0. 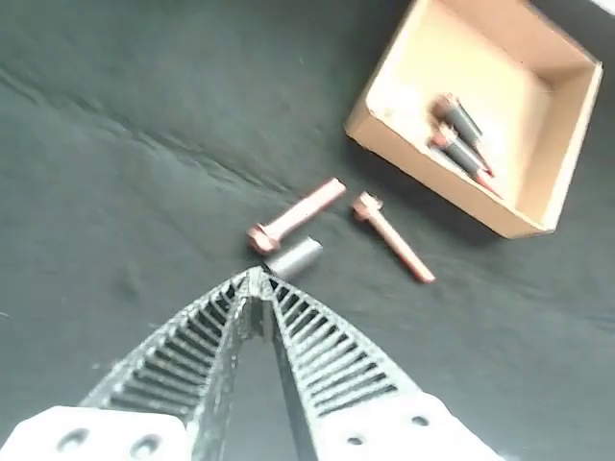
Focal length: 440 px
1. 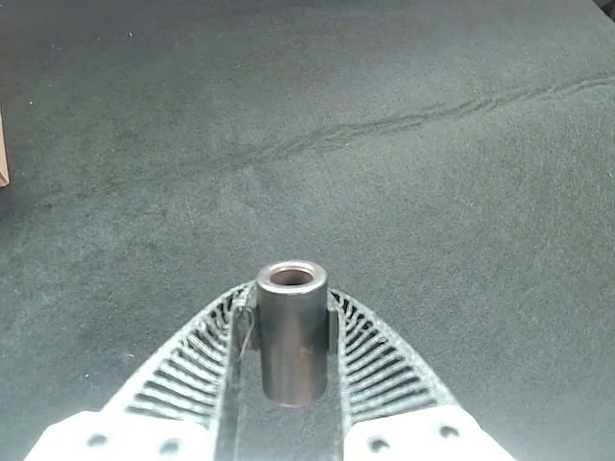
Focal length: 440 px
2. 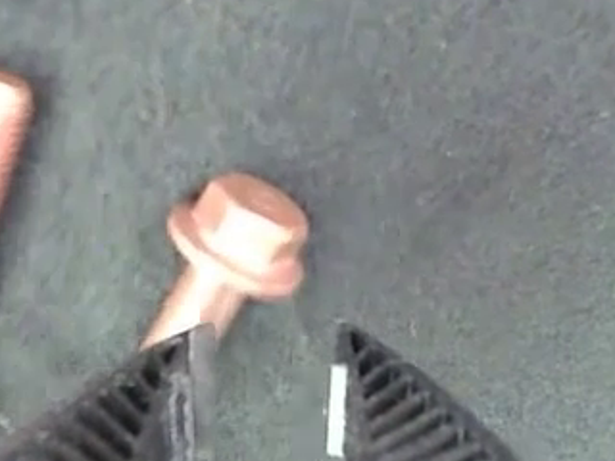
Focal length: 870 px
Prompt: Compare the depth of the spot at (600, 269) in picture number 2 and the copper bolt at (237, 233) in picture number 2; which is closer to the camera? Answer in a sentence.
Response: Depth-wise, of the spot at (600, 269) in picture number 2 and the copper bolt at (237, 233) in picture number 2, the nearer is the copper bolt at (237, 233) in picture number 2.

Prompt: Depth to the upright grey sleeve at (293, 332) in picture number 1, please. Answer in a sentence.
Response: The camera sees the upright grey sleeve at (293, 332) in picture number 1 at a depth of 118mm.

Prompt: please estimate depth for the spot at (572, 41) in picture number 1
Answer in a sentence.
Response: The depth of the spot at (572, 41) in picture number 1 is 430mm.

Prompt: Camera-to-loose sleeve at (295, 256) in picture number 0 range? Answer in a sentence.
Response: The depth of the loose sleeve at (295, 256) in picture number 0 is 261mm.

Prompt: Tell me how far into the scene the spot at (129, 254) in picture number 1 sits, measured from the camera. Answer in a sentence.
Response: The spot at (129, 254) in picture number 1 appears at a camera distance of 259mm.

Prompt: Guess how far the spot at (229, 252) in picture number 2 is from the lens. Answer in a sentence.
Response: The distance between the lens and the spot at (229, 252) in picture number 2 is 134mm.

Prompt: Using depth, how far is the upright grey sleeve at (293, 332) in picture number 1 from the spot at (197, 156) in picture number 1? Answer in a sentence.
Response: The real-world distance between the upright grey sleeve at (293, 332) in picture number 1 and the spot at (197, 156) in picture number 1 is approximately 210mm.

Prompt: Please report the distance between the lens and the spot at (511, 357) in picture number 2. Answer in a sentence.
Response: The estimated depth of the spot at (511, 357) in picture number 2 from the camera is 172mm.

